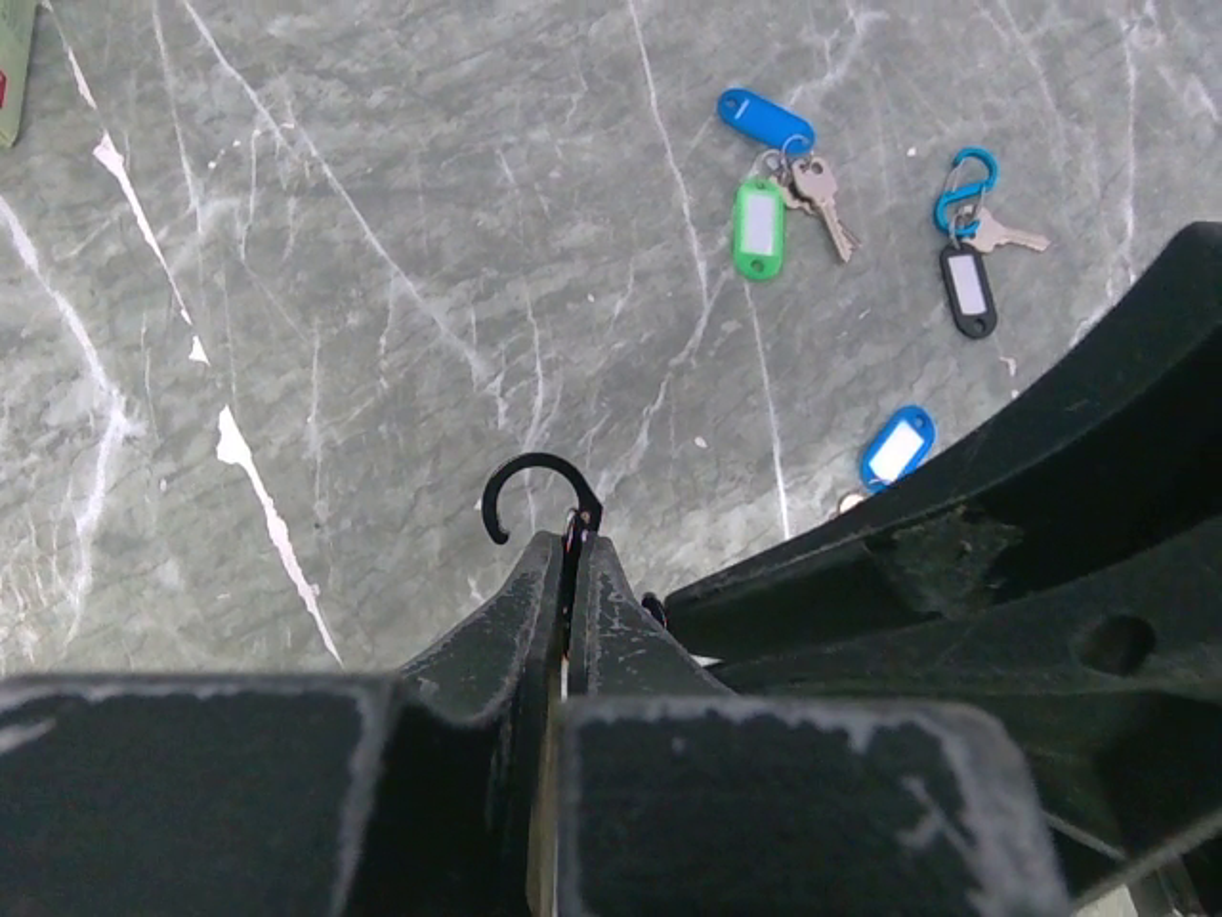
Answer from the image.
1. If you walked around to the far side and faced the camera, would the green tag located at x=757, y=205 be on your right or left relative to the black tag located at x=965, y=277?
right
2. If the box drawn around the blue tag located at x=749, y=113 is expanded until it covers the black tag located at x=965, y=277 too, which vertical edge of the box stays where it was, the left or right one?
left
